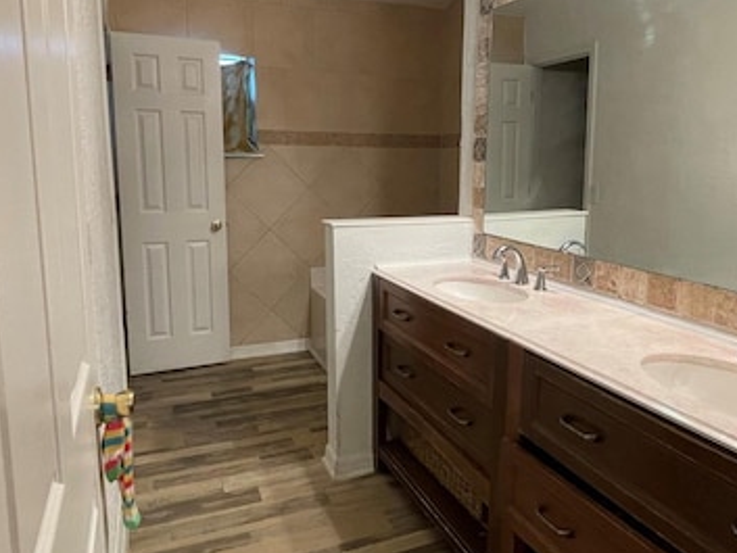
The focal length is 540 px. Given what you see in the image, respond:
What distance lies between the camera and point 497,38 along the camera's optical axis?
202 cm

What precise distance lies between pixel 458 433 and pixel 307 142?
7.49 feet

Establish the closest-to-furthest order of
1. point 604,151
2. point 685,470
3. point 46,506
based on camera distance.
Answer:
1. point 46,506
2. point 685,470
3. point 604,151

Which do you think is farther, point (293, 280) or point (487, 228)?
point (293, 280)

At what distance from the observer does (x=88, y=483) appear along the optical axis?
2.52 feet

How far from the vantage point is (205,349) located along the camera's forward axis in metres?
3.29

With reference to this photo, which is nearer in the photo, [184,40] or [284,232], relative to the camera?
[184,40]

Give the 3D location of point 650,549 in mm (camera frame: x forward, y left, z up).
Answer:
(989, -506, -486)

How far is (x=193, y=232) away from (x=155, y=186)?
0.33m

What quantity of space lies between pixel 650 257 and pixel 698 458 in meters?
0.74

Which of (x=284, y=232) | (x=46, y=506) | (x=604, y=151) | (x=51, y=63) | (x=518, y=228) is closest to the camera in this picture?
(x=46, y=506)

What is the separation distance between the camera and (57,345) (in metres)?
0.58

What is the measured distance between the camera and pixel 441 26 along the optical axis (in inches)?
138

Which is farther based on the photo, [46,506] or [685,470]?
[685,470]

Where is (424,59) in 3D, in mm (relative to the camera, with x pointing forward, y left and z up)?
(3541, -381, 1470)

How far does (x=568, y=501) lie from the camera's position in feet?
3.84

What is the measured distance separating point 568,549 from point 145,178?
8.81ft

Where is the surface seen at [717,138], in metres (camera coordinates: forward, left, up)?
(1.29, -0.86, 0.34)

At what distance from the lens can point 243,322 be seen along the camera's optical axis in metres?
3.43

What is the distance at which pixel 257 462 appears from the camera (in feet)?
7.56

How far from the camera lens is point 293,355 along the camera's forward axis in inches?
139

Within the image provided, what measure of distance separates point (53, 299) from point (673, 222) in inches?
56.4

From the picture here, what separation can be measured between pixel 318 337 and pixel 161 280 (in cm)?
99
